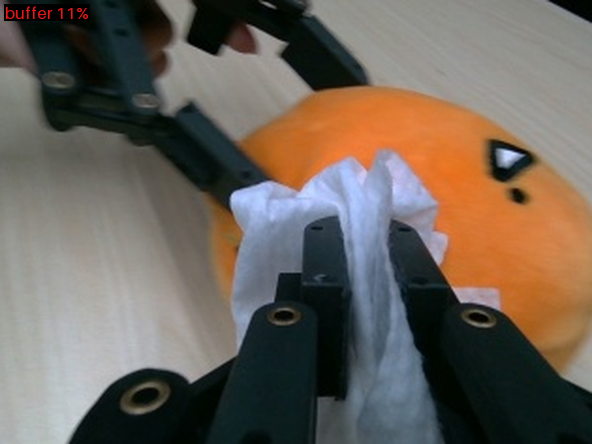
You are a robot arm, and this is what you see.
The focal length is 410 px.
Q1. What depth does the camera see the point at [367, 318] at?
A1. 3.2 inches or so.

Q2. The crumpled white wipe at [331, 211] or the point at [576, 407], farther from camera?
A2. That would be the crumpled white wipe at [331, 211].

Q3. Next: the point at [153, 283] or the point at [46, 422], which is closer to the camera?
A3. The point at [46, 422] is nearer.

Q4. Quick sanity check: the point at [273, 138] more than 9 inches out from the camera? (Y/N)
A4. N.

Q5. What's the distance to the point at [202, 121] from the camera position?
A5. 4.8 inches, roughly.

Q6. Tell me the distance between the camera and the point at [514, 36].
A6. Depth: 16.2 inches.

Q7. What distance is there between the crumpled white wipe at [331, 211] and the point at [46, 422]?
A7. Looks like 5.6 inches.

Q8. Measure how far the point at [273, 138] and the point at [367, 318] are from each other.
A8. approx 3.4 inches

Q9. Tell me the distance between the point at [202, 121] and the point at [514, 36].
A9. Roughly 16.5 inches in a straight line.

